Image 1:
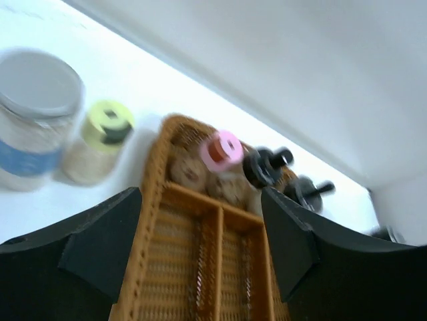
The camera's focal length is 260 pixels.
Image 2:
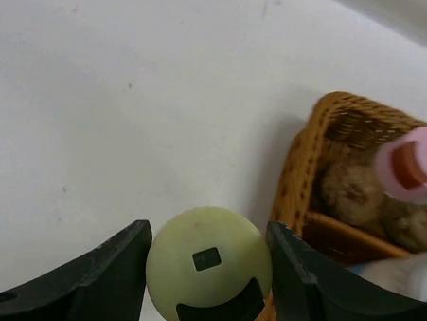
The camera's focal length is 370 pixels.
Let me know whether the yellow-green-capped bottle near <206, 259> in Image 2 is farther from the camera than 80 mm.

yep

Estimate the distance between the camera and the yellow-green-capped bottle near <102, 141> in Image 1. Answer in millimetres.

253 mm

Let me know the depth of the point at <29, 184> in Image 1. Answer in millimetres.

268 mm

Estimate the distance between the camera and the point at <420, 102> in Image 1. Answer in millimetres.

554 mm

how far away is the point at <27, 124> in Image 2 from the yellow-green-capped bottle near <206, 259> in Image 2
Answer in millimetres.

250 mm

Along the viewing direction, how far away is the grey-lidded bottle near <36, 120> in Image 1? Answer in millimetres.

186 mm

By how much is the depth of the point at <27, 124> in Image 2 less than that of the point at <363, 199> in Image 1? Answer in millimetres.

470 mm

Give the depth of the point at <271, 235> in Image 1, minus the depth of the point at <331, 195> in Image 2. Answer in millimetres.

-203 mm

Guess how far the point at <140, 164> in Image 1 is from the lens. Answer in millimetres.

381 mm

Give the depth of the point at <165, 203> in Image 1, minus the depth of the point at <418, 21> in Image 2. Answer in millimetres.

-113 mm

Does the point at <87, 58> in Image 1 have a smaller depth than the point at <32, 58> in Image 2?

nope

